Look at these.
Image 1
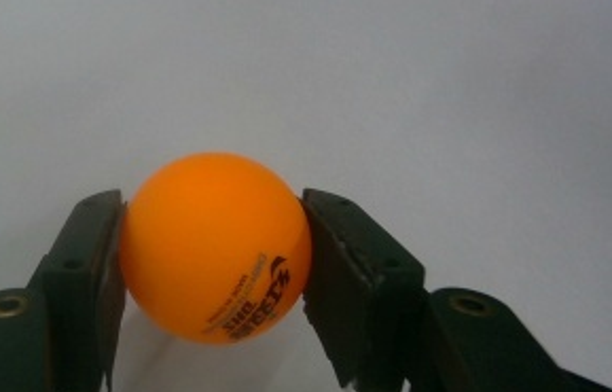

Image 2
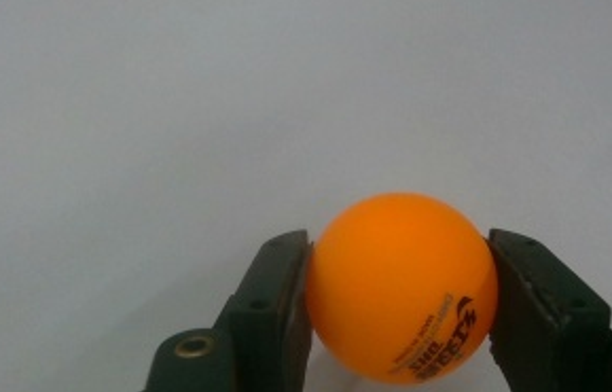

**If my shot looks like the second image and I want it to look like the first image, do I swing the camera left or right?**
right

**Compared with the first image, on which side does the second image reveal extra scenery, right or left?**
left

